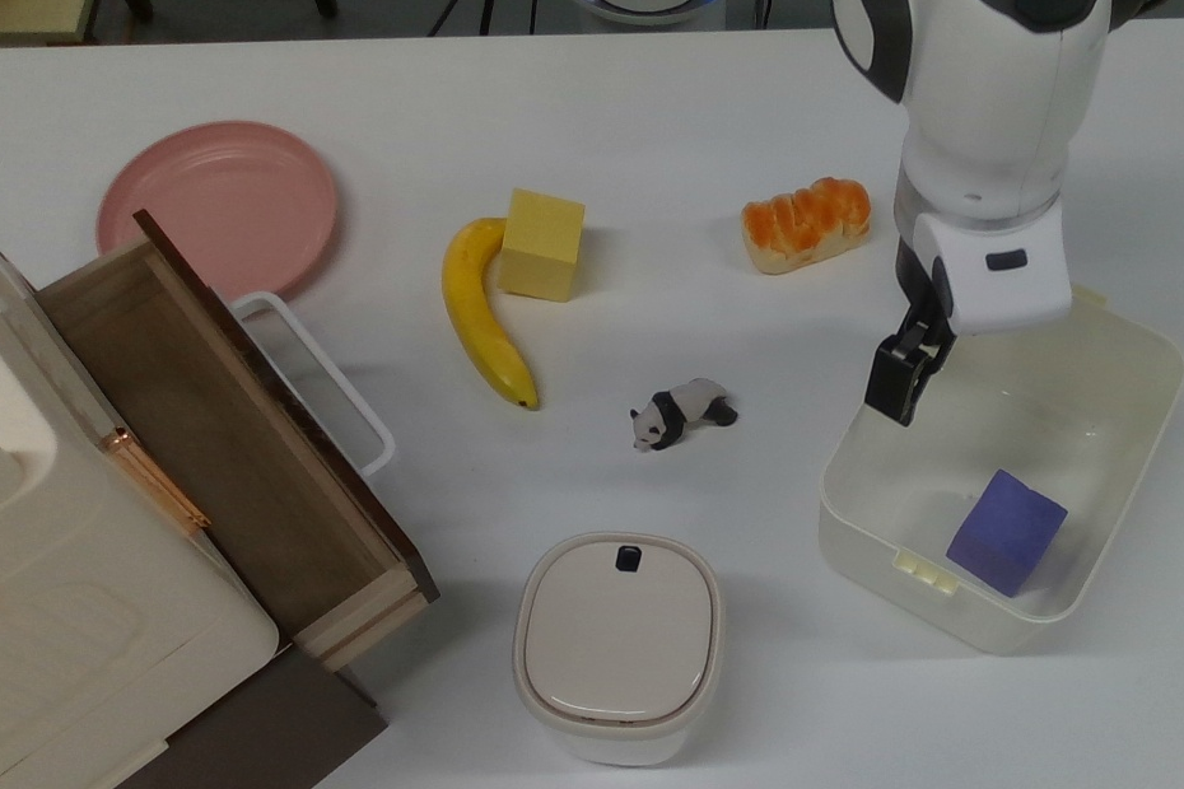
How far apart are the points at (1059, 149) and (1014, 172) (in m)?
0.024
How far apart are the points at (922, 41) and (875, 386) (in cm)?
23.9
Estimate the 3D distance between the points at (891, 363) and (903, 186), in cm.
12.0
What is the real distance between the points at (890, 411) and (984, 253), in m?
0.157
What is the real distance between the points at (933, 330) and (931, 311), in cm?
1.8
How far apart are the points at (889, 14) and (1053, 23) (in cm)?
9.4
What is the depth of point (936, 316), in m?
0.687
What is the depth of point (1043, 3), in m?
0.492
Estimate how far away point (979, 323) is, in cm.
59.9
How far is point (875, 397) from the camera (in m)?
0.736
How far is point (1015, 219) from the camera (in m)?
0.594
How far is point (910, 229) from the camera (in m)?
0.631
